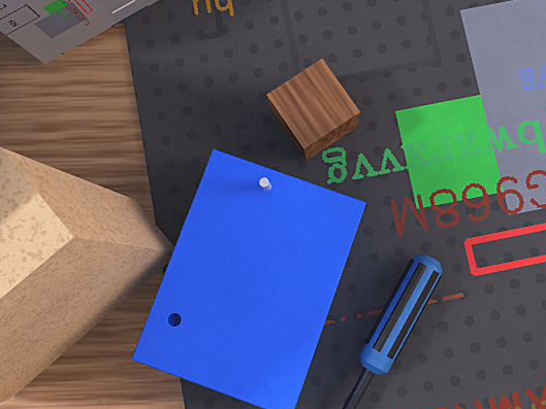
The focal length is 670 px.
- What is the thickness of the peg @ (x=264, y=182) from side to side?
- 0.4 cm.
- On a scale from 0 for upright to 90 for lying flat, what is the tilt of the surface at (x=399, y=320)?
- 83 degrees.
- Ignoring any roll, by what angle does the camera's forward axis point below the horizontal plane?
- 82 degrees.
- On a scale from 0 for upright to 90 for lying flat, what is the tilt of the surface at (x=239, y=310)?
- 90 degrees.
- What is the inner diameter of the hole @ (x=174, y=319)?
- 0.6 cm.
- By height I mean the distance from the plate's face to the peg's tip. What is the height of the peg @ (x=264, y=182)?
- 1.4 cm.
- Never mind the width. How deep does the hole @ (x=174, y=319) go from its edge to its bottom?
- 0.9 cm.
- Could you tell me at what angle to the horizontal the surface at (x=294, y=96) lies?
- 0 degrees.
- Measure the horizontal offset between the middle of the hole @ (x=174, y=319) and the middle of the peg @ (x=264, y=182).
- 7.3 cm.
